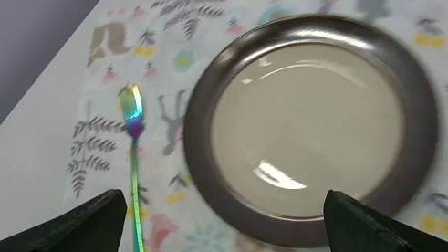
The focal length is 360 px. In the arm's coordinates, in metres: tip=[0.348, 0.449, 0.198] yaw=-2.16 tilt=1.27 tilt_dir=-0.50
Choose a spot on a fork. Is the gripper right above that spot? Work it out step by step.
Fork: pixel (134, 186)
Where the gripper would land: (279, 246)
Offset right in the image ≈ -0.153 m
Offset up in the image ≈ 0.072 m
Image right, in the arm's axes = (cos(yaw), sin(yaw)) = (cos(-2.16), sin(-2.16)) = (-0.556, -0.831)
Image up, in the arm's axes = (-sin(yaw), cos(yaw)) = (0.831, -0.556)
Move = offset right × image right + offset up × image up = -0.153 × (-0.556, -0.831) + 0.072 × (0.831, -0.556) = (0.145, 0.087) m
New position = tip + move = (0.348, 0.449) + (0.145, 0.087) = (0.493, 0.536) m
Length of the move = √(0.145² + 0.087²) = 0.169 m
Lined up (within 0.02 m)? 0.169 ≥ 0.02, so no
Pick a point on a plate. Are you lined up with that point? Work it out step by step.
Plate: pixel (308, 126)
Where the gripper would land: (279, 246)
Offset right in the image ≈ 0.030 m
Offset up in the image ≈ 0.113 m
Image right, in the arm's axes = (cos(yaw), sin(yaw)) = (cos(-2.16), sin(-2.16)) = (-0.556, -0.831)
Image up, in the arm's axes = (-sin(yaw), cos(yaw)) = (0.831, -0.556)
Move = offset right × image right + offset up × image up = 0.030 × (-0.556, -0.831) + 0.113 × (0.831, -0.556) = (0.077, -0.088) m
New position = tip + move = (0.348, 0.449) + (0.077, -0.088) = (0.425, 0.361) m
Length of the move = √(0.077² + (-0.088)²) = 0.117 m
Lined up (within 0.02 m)? 0.117 ≥ 0.02, so no
